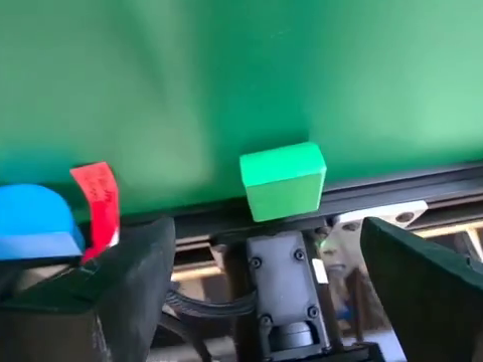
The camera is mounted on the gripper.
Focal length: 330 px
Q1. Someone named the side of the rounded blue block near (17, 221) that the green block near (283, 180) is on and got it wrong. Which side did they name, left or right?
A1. left

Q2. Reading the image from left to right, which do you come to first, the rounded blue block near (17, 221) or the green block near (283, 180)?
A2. the rounded blue block

